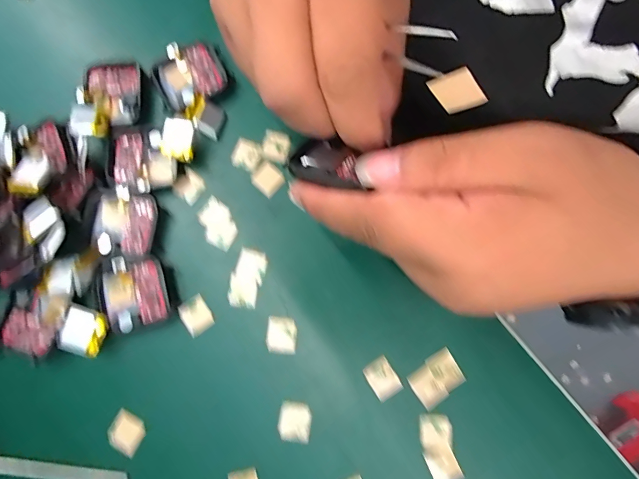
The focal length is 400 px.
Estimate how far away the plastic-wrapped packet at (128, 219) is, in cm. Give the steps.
Edges: (129, 195), (129, 257)
True size ≈ 3.7 cm
Size in pixels = 257 − 195 = 62 px
Depth = focal length × true size ÷ size in pixels = 400 × 3.7 ÷ 62 = 23.9 cm
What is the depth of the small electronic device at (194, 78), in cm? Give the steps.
Edges: (156, 86), (220, 58)
True size ≈ 4.4 cm
Size in pixels = √((220 − 156)² + (86 − 58)²) = 70 px
Depth = focal length × true size ÷ size in pixels = 400 × 4.4 ÷ 70 = 25.1 cm
